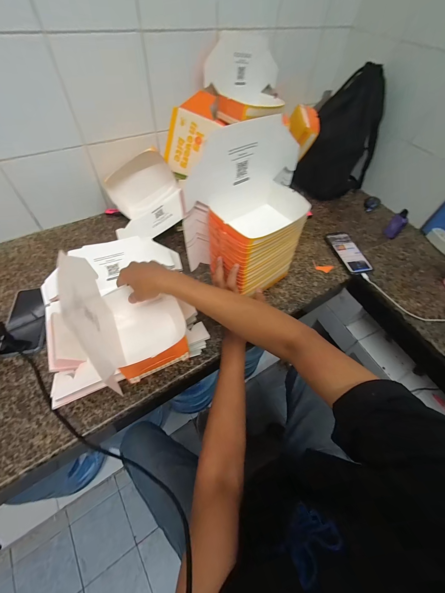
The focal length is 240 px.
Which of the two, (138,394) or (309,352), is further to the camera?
(138,394)

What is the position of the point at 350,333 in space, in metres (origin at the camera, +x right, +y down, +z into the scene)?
(0.430, 0.124, 0.803)

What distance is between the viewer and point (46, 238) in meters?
0.696

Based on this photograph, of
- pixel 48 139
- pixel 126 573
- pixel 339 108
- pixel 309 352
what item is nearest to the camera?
pixel 309 352

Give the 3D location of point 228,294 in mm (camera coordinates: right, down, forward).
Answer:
(10, -3, 402)

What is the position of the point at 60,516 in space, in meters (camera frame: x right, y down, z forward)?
(-0.645, 0.877, 0.955)

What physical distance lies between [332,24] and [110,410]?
131.0 centimetres

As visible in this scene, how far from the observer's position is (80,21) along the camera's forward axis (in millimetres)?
480

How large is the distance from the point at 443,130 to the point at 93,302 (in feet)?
3.555

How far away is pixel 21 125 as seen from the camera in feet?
1.787

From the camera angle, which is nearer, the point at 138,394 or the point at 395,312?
the point at 138,394

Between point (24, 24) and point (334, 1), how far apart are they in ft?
2.963

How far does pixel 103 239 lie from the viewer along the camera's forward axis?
70.1cm

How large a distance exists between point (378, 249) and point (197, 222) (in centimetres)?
58.6

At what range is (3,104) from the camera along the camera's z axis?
0.510 metres

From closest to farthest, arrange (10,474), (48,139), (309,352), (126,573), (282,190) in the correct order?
1. (309,352)
2. (10,474)
3. (282,190)
4. (48,139)
5. (126,573)

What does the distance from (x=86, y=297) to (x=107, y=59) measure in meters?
0.556

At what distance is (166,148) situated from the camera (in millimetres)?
747

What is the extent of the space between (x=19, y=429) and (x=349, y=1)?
1.435m

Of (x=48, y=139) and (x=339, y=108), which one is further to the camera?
(x=339, y=108)

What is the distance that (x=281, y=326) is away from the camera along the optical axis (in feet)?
1.182

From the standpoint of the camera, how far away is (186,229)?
0.474 metres

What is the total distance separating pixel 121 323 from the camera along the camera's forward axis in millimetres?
570
